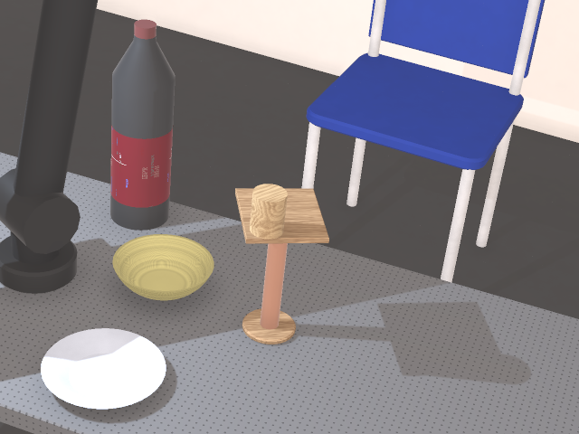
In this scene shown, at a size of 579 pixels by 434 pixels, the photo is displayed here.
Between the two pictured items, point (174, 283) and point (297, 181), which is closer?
point (174, 283)

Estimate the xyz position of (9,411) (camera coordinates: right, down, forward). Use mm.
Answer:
(-334, 232, 1395)

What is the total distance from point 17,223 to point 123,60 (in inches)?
10.85

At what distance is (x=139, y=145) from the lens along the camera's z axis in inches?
65.17

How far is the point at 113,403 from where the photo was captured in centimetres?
139.4

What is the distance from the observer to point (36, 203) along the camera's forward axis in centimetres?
151.4

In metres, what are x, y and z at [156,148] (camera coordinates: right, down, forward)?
(-0.189, -0.097, 1.667)

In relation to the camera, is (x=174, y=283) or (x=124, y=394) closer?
(x=124, y=394)

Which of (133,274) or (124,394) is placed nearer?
(124,394)

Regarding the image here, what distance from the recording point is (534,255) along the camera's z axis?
10.348ft

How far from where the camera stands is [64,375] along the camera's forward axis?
4.719 feet

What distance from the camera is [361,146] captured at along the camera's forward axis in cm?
317.4

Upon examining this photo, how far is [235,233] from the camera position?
175.0cm

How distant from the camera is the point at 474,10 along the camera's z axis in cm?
286.9

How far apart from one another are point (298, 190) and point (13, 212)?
375 millimetres

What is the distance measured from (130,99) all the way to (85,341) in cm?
34.9

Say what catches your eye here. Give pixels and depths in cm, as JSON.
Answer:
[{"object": "bottle", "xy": [142, 133], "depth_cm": 164.5}, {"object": "bowl", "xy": [163, 266], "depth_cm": 165.4}]

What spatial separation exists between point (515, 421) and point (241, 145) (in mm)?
2152
